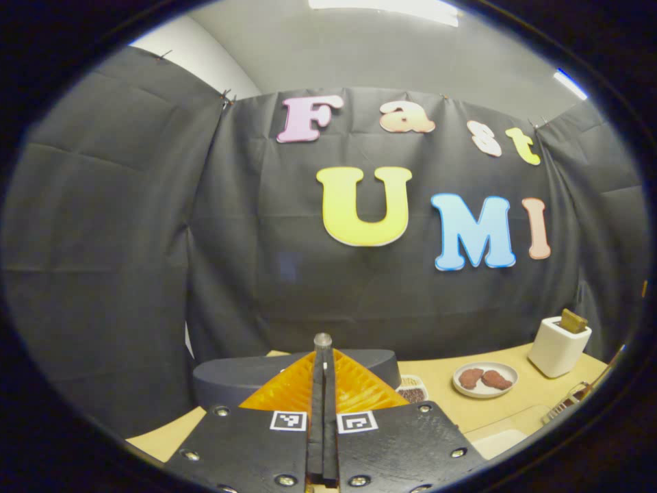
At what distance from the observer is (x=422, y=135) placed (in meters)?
0.770

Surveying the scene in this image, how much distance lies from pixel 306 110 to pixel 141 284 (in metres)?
1.079

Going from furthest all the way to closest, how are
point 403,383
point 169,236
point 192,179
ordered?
point 192,179 → point 169,236 → point 403,383

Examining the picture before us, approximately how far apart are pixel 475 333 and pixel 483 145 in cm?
94.7

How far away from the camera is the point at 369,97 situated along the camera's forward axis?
33.06 inches

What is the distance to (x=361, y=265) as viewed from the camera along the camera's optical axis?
728mm

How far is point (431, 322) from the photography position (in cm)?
68.2

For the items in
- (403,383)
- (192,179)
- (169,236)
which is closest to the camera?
(403,383)

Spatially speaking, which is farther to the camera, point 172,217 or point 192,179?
point 192,179

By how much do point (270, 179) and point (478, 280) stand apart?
91.2 cm

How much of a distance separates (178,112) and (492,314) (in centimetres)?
167.0

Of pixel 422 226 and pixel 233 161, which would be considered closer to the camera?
pixel 422 226

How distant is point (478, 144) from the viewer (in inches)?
29.14

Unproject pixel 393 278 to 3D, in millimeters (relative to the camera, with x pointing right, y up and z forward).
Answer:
(224, -123, 716)

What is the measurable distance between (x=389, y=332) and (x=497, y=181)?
2.795 ft

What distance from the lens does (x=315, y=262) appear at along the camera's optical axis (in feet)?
2.423

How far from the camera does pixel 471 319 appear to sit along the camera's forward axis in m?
0.660

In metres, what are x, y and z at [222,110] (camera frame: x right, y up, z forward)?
(-0.599, 0.882, 0.902)

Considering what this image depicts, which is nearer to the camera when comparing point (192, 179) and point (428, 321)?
point (428, 321)

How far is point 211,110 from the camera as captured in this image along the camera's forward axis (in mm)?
831

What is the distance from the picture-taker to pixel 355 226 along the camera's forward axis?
73.2 cm

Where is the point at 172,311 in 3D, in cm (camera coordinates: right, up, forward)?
(-59.0, -28.0, 63.6)

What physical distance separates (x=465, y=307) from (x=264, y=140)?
1137 mm
